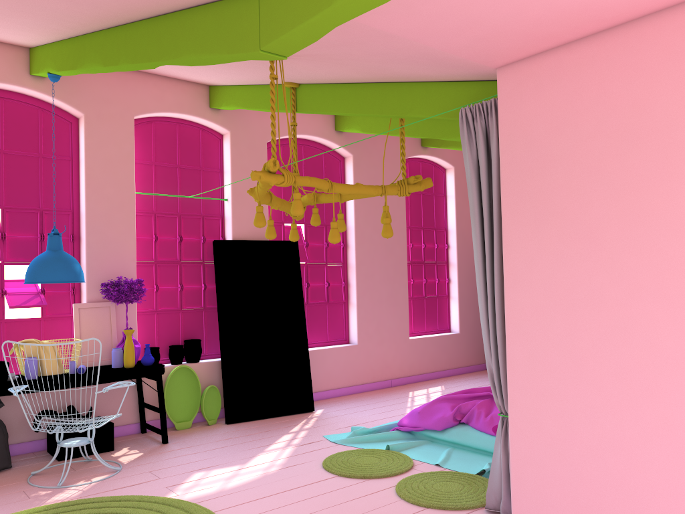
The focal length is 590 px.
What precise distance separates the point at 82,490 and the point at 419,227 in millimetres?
6692

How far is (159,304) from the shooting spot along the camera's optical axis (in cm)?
711

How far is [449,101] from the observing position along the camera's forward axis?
4.40 meters

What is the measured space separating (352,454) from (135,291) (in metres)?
2.84

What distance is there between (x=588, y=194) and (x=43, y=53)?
5.13 metres

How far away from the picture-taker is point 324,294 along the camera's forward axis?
870 centimetres

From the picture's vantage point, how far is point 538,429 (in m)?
3.46

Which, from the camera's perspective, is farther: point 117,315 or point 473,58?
point 117,315

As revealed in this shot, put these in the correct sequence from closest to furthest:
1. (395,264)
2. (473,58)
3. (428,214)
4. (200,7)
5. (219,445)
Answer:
(200,7), (473,58), (219,445), (395,264), (428,214)

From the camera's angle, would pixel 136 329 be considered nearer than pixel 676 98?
No

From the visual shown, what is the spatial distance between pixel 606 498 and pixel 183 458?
3.86 meters

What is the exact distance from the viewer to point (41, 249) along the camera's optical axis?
6.30 meters

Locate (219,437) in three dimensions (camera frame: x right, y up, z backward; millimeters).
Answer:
(-1326, -1863, -6372)

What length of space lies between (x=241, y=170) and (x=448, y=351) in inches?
187

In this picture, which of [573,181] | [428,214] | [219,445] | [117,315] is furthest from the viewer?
[428,214]

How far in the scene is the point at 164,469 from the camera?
530 centimetres

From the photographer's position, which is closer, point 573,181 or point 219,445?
point 573,181

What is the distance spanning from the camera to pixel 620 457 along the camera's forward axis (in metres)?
3.08

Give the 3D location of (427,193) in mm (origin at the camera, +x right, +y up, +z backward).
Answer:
(1452, 1214, -10178)

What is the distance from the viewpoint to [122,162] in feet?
21.9

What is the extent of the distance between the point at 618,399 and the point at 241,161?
18.7ft

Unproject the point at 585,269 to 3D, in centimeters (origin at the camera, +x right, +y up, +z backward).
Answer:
(132, -3, -323)

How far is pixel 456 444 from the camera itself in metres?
5.78
